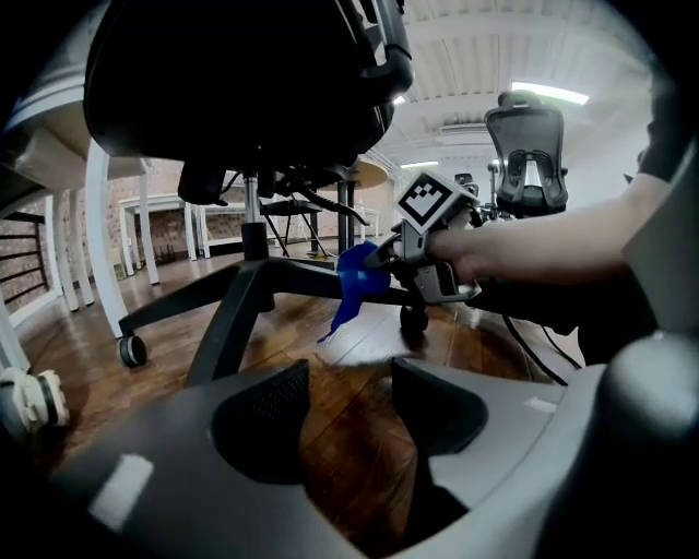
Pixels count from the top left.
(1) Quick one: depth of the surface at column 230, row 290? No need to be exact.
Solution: approximately 202 mm
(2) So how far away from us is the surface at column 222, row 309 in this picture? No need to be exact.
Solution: approximately 169 mm
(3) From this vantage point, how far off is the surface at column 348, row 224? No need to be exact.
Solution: approximately 1702 mm
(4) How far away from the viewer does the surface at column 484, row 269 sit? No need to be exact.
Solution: approximately 156 mm
